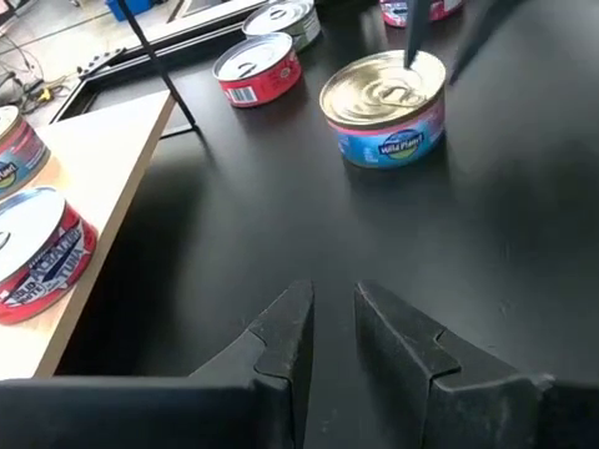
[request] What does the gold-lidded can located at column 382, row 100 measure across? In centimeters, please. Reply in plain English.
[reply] The real width of the gold-lidded can located at column 382, row 100 is roughly 8 cm.
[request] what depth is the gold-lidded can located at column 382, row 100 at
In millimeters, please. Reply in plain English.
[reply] The gold-lidded can located at column 382, row 100 lies at roughly 263 mm from the camera.
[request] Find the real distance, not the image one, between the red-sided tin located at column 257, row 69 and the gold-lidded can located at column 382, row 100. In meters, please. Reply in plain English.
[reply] The vector from the red-sided tin located at column 257, row 69 to the gold-lidded can located at column 382, row 100 has a length of 0.17 m.
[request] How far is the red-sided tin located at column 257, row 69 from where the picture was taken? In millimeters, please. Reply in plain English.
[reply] The distance between the lens and the red-sided tin located at column 257, row 69 is 386 mm.
